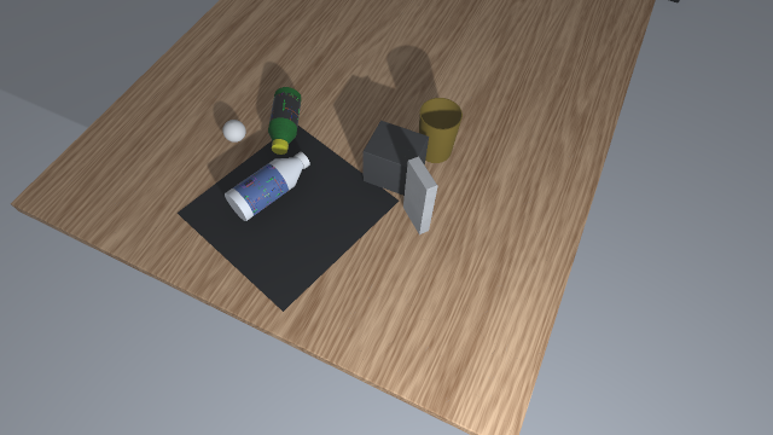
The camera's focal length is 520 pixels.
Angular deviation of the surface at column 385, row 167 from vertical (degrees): 1
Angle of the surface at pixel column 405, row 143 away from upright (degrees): 90
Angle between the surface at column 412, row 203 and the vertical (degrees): 0
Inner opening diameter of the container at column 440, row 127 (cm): 7.3
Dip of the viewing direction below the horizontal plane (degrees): 59
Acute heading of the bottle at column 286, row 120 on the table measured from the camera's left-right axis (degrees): 89
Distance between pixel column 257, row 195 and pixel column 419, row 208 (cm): 27.9
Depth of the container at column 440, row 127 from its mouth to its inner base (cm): 9.7
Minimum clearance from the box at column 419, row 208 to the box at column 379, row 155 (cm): 1.3
